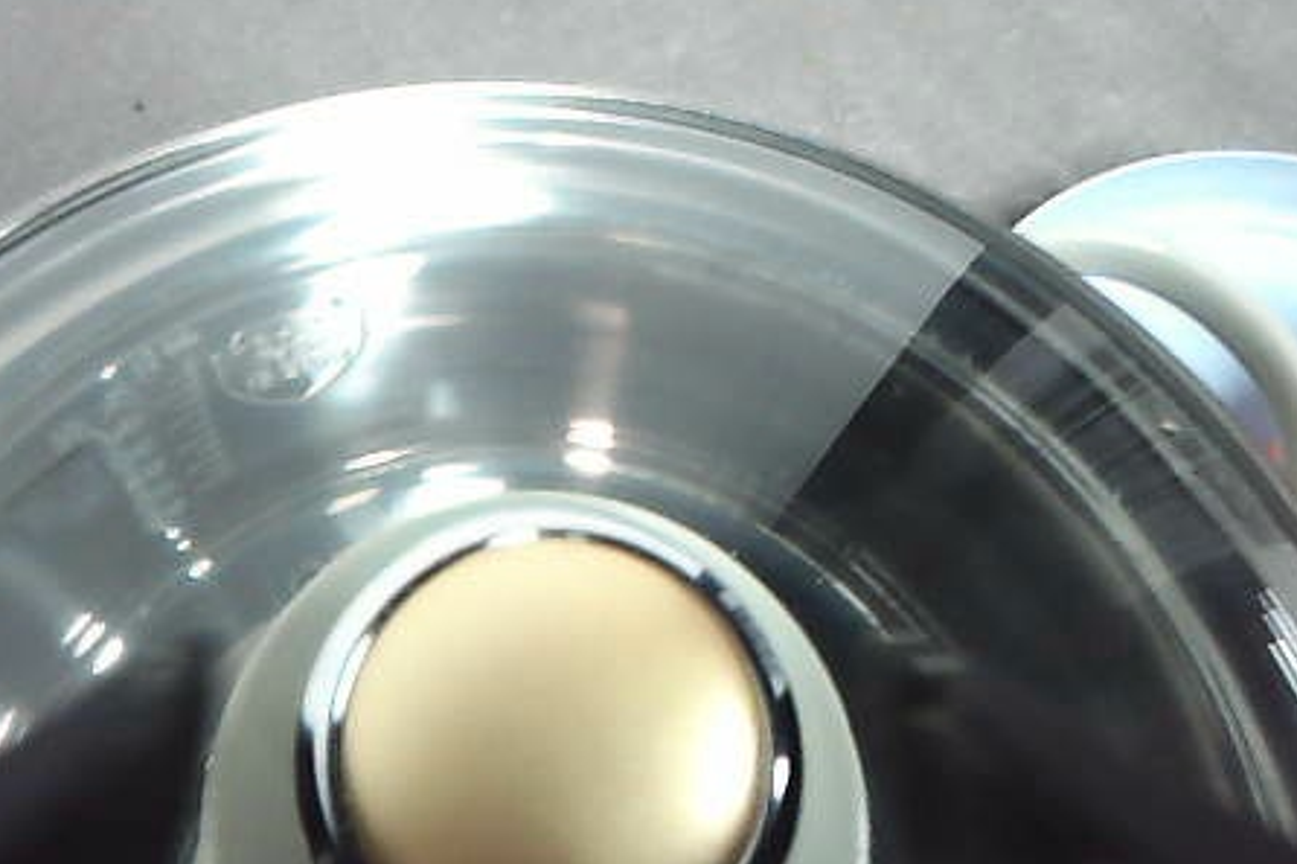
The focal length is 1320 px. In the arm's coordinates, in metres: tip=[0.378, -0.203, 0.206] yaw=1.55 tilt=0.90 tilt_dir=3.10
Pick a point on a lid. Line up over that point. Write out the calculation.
Lid: pixel (332, 327)
Spot straight below the gripper: (555, 720)
Error right in the picture ≈ -0.036 m
Error up in the picture ≈ 0.091 m
Picture right, in the arm's axes = (cos(yaw), sin(yaw)) = (cos(1.55), sin(1.55)) = (0.021, 1.000)
Picture up, in the arm's axes = (-sin(yaw), cos(yaw)) = (-1.000, 0.021)
Move = error right · picture right + error up · picture up = -0.036 · (0.021, 1.000) + 0.091 · (-1.000, 0.021) = (-0.092, -0.034) m
Target = tip + move = (0.378, -0.203) + (-0.092, -0.034) = (0.286, -0.237) m
Distance to move = √((-0.092)² + (-0.034)²) = 0.098 m
Already lined up (within 0.02 m)? 0.098 ≥ 0.02, so no
